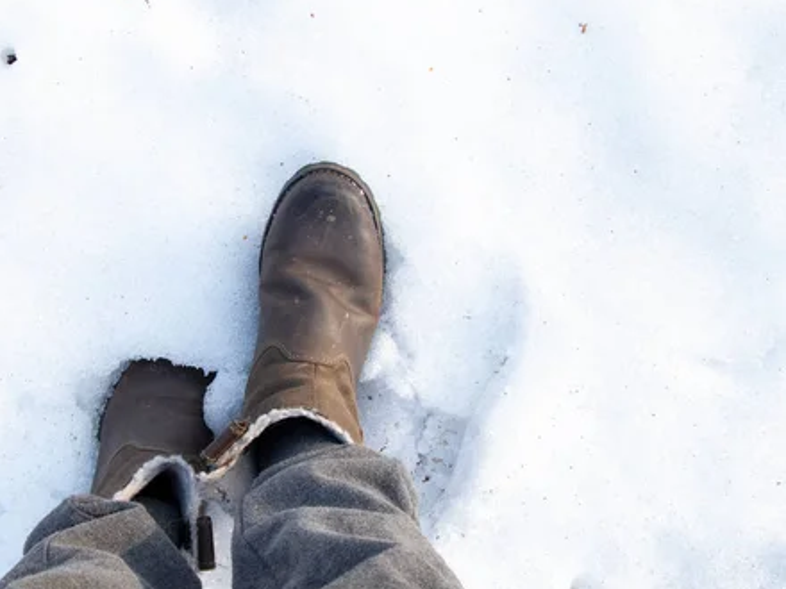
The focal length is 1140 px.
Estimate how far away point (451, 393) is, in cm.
87.8
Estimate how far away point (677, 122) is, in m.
0.88
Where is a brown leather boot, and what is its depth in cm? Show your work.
Location: (313, 309)
Opposite edges: (224, 470), (345, 170)
Apparent size = sqrt((345 - 224)^2 + (470 - 170)^2) = 323 px
True size: about 25.0 cm
Depth = focal length * true size / apparent size = 1140 * 25.0 / 323 = 88.2 cm
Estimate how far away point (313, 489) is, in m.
0.75
